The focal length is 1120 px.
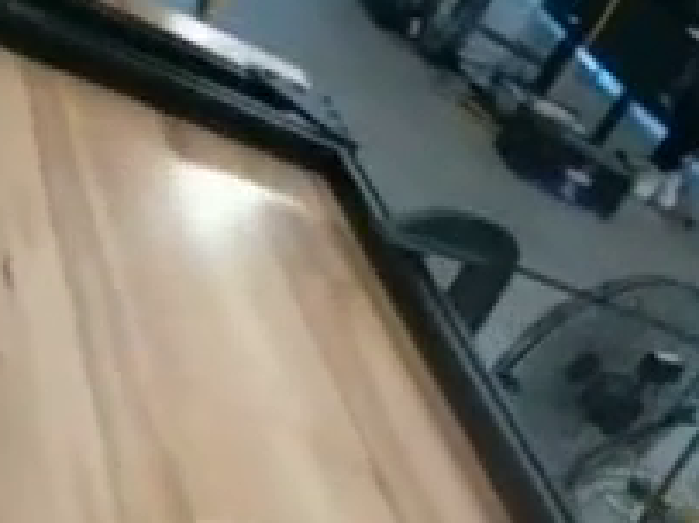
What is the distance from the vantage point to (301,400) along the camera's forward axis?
0.478 m

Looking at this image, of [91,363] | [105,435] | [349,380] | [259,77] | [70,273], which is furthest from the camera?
[259,77]

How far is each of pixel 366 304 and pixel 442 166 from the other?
10.686ft

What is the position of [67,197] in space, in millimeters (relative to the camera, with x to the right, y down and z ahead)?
(-115, -25, 523)

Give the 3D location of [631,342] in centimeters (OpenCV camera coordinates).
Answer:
(51.9, 14.5, 201.3)

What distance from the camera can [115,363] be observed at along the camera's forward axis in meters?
0.435

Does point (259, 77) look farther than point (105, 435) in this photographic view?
Yes

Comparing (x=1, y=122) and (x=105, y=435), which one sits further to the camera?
(x=1, y=122)

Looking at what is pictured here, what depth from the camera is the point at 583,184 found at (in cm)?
440.9

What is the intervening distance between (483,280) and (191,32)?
0.251 metres

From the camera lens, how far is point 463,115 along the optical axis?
454.8cm

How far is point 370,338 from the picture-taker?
557 mm

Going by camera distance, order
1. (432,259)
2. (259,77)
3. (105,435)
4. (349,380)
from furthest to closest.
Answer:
(259,77) → (432,259) → (349,380) → (105,435)

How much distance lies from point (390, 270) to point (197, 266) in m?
0.123

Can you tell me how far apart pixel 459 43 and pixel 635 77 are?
0.797 metres

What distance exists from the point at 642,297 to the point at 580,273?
1.678m

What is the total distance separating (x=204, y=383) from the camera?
0.453 metres

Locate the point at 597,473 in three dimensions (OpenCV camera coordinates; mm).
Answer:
(496, 424, 2189)

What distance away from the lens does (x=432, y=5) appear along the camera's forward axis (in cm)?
497.7

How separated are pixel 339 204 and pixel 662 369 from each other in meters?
1.494

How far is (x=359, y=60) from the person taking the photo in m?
4.369

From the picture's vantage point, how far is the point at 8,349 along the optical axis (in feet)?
1.353
